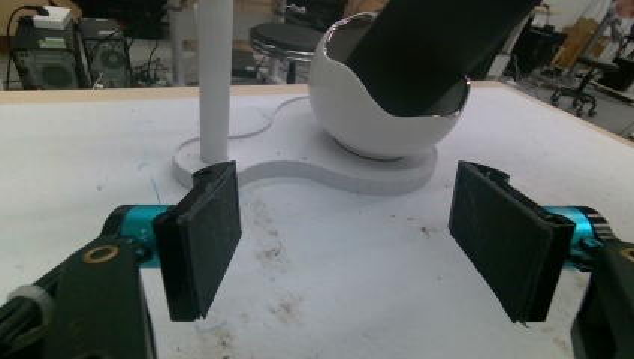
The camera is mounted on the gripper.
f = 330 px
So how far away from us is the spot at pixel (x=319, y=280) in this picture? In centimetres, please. 19.3 centimetres
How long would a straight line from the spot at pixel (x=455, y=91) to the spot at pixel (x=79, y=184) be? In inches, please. 11.7 inches
